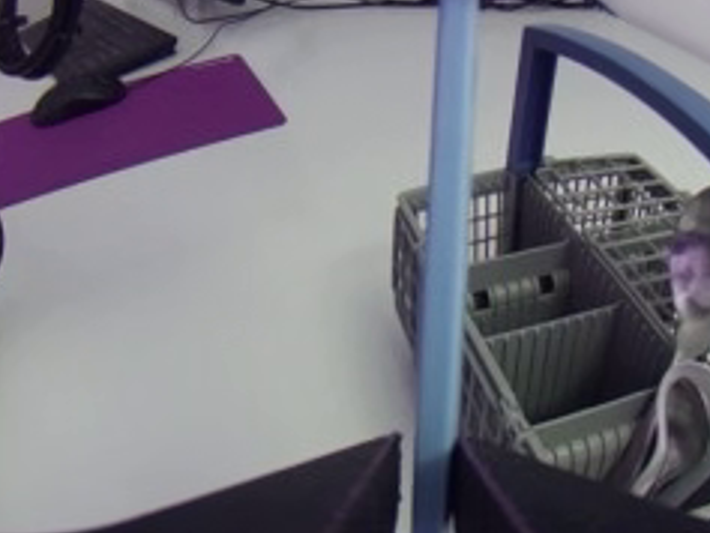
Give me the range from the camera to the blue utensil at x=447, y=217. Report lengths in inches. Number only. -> 3.7
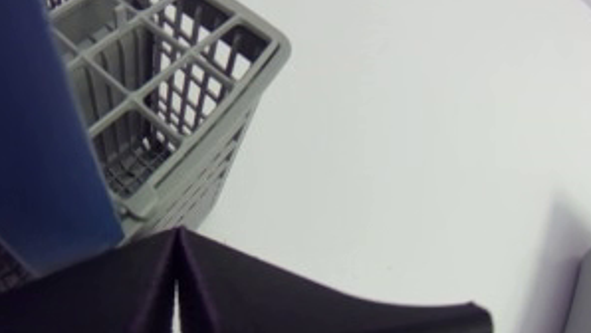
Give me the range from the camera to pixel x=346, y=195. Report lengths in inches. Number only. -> 9.5
